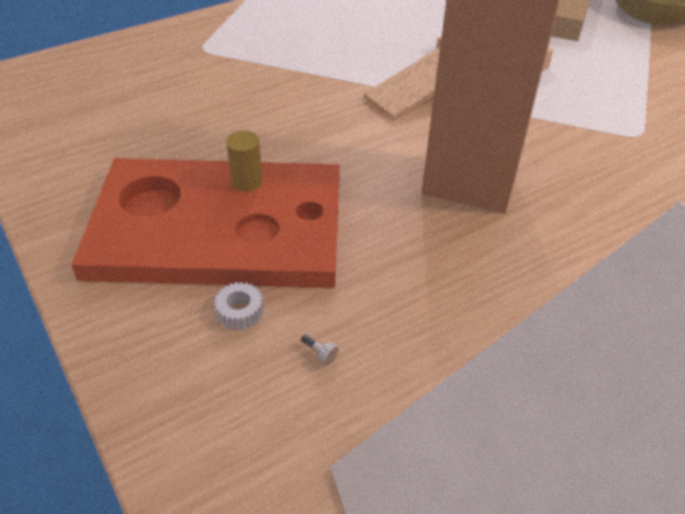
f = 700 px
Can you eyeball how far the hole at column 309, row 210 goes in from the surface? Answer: approximately 12 millimeters
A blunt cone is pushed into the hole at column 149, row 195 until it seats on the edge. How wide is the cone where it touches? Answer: approximately 46 millimeters
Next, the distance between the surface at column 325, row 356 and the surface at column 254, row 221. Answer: approximately 135 millimeters
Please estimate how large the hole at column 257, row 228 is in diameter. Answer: approximately 32 millimeters
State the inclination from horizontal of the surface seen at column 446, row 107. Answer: approximately 90°
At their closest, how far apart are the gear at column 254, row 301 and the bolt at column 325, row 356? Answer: approximately 35 millimeters
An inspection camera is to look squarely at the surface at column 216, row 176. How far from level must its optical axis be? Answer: approximately 90°
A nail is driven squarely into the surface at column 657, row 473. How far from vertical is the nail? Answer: approximately 43°
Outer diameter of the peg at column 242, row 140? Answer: approximately 24 millimeters
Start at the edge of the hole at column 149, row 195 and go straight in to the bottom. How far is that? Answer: approximately 14 millimeters
